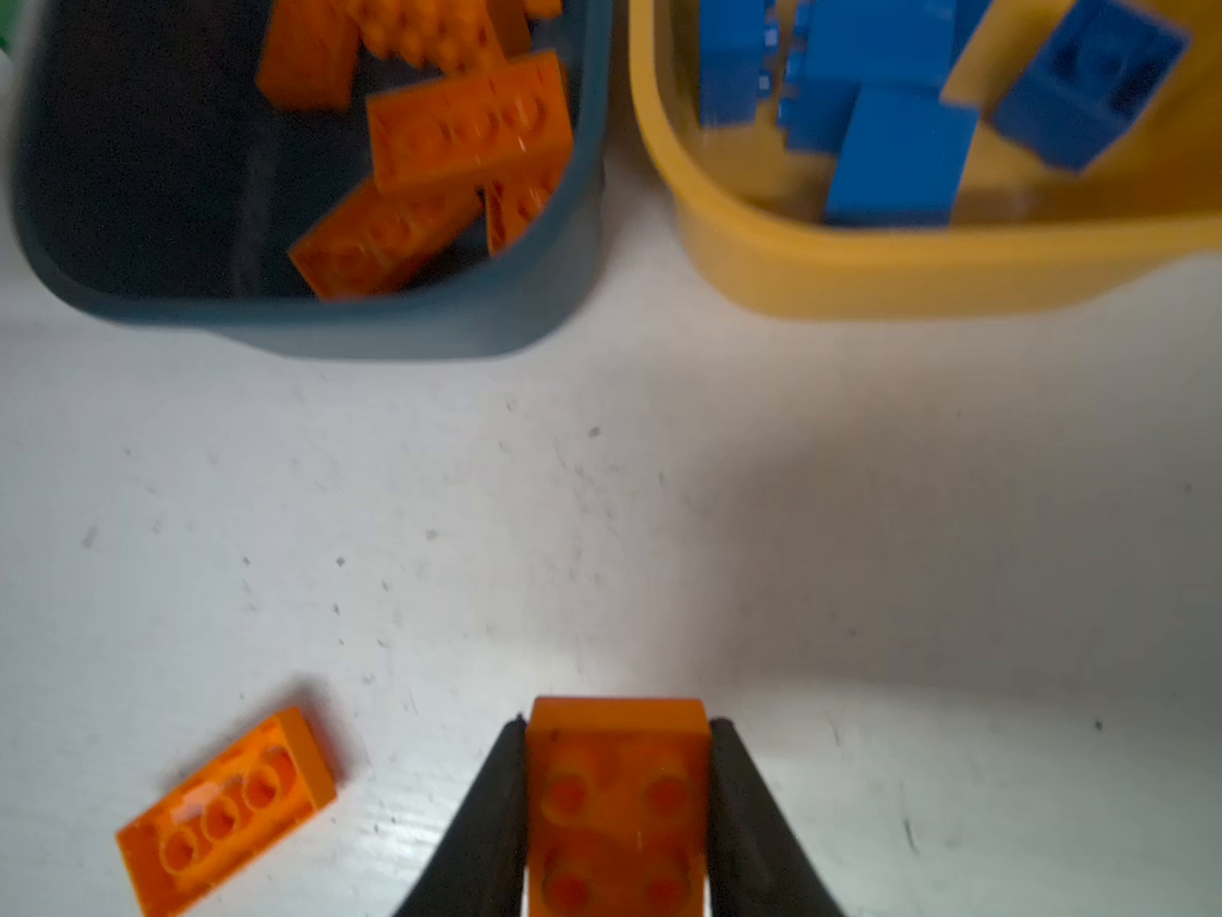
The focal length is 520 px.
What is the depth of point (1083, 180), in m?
0.162
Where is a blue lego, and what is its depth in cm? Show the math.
Location: (1091, 81)
Edges: (1044, 46), (1138, 117)
Span in pixels = √((1138 − 1044)² + (117 − 46)²) = 118 px
Actual span ≈ 3.2 cm
Depth = focal length × actual span / span in pixels = 520 × 3.2 / 118 = 14.1 cm
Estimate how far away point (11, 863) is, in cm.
17.9
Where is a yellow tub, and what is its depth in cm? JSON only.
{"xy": [1167, 196], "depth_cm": 14.8}
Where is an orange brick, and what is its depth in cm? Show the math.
Location: (260, 791)
Edges: (194, 776), (254, 857)
Span in pixels = √((254 − 194)² + (857 − 776)²) = 101 px
Actual span ≈ 3.1 cm
Depth = focal length × actual span / span in pixels = 520 × 3.1 / 101 = 16.0 cm
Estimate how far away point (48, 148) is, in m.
0.143
